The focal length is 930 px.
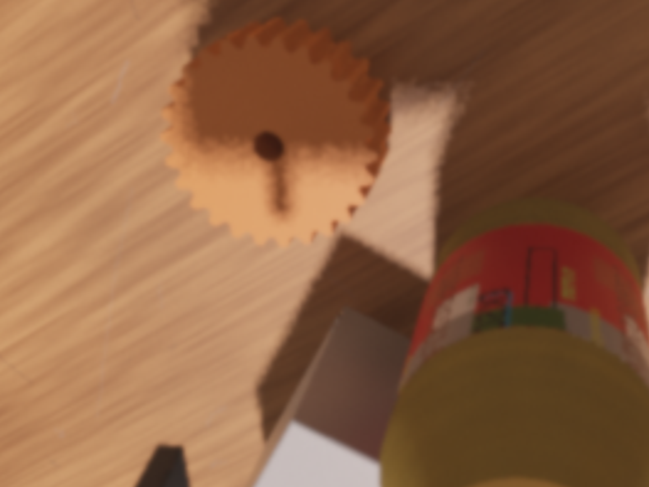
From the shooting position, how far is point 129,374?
24.2 cm

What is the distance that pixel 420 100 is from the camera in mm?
197

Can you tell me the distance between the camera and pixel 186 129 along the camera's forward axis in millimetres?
191

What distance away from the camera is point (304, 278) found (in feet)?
0.722

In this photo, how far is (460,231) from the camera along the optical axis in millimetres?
202

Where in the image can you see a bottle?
(526, 453)

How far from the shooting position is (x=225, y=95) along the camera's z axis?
0.611 ft

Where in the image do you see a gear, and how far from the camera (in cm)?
(289, 105), 18.4 cm

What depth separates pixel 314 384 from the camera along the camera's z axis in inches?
7.47

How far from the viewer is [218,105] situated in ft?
0.615
